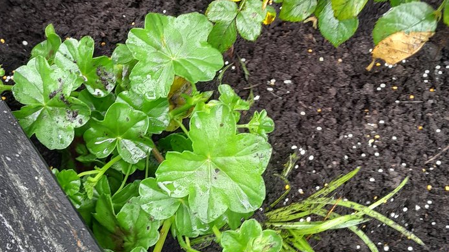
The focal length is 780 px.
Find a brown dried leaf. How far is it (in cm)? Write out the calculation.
Pixel: (399, 45)
Edges: (372, 56), (432, 34)
Apparent size = √((432 - 372)² + (56 - 34)²) = 64 px
Real size ≈ 5.2 cm
Distance from the camera = focal length · real size / apparent size = 780 · 5.2 / 64 = 63.4 cm
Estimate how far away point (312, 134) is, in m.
0.916
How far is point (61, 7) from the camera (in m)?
0.971
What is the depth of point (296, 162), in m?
0.906
